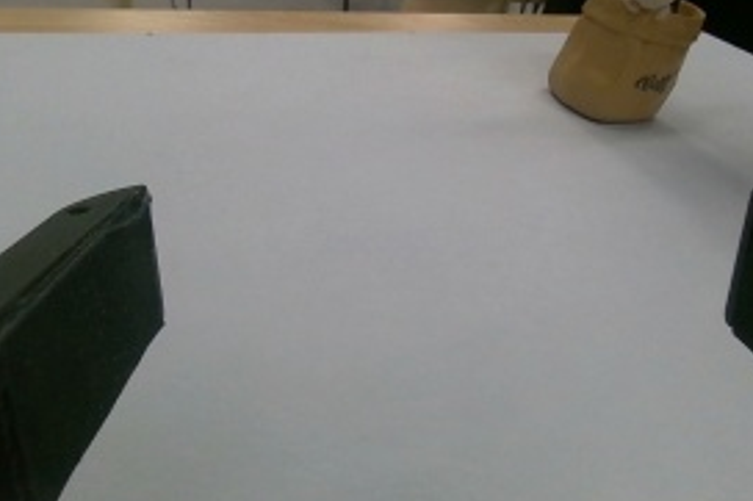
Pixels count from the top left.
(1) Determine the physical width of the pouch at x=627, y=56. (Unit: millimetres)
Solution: Approximately 72 millimetres.
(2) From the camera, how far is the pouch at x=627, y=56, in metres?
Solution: Around 0.383 metres.
